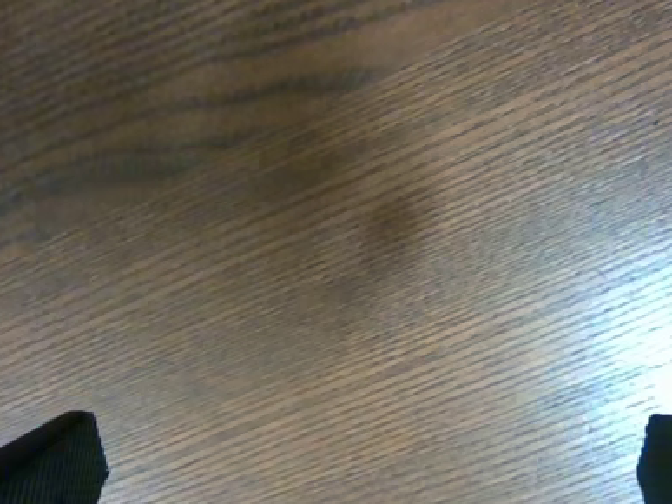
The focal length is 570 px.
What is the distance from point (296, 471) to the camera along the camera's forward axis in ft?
0.546

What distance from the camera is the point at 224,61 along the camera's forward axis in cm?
14.2

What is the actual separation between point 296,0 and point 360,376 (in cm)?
10.0

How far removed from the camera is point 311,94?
0.142 m

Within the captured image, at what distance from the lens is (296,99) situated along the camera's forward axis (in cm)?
14.3

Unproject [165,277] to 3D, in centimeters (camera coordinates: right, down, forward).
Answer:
(-4.6, 0.7, 15.7)

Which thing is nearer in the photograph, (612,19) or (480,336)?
(612,19)

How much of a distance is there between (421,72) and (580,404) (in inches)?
3.92

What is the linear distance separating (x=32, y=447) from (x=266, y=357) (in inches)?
3.21

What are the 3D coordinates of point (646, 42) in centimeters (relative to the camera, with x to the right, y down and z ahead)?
(7.6, -5.1, 13.1)

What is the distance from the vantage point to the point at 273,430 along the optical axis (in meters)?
0.164

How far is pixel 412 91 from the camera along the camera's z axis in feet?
0.457

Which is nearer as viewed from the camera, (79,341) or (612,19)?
(612,19)

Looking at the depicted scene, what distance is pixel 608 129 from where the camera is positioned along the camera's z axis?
13.6cm

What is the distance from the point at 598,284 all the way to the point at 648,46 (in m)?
0.061

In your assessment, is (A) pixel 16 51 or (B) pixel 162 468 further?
(B) pixel 162 468

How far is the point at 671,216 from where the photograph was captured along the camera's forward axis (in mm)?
140

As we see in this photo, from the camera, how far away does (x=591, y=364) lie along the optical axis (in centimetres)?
15.0

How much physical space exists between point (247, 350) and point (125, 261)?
0.135 ft

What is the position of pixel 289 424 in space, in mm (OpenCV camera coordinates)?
(-13, 49, 163)

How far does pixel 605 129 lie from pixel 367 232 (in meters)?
0.065
